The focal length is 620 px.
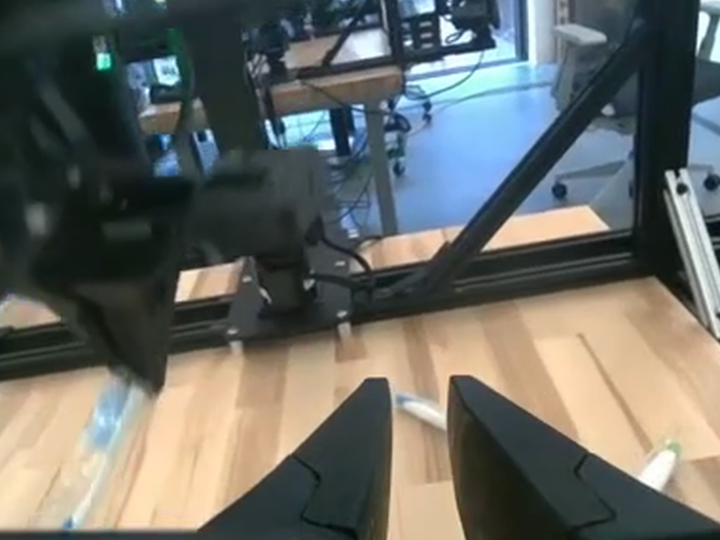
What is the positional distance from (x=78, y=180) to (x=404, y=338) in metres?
0.405

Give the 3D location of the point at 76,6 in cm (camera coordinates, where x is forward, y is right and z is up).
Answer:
(19.5, -8.9, 8.3)

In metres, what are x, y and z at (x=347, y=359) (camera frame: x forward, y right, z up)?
(0.561, -0.011, -0.082)

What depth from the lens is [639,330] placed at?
20.54 inches

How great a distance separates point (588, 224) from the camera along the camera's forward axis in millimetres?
702

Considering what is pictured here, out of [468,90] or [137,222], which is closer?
[137,222]

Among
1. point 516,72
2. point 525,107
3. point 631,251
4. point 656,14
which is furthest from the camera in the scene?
point 516,72

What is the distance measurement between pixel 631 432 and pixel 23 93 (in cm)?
41.2

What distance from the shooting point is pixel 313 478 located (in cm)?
6.7

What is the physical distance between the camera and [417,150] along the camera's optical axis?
11.540ft

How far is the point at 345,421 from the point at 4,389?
644 millimetres

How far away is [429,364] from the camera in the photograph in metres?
0.532

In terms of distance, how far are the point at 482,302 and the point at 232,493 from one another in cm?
29.8

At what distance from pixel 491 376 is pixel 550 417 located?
0.067 m

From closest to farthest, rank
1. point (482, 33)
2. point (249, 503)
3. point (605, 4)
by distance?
1. point (249, 503)
2. point (482, 33)
3. point (605, 4)

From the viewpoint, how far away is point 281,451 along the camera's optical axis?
467mm

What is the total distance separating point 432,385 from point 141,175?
34.5 centimetres

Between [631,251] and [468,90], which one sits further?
[468,90]

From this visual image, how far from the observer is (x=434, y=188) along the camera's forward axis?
296.9 cm

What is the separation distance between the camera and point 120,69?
213 millimetres

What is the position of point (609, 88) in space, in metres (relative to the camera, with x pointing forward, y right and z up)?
(0.513, 0.209, 0.152)

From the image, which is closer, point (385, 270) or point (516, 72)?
point (385, 270)

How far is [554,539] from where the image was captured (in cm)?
6.0
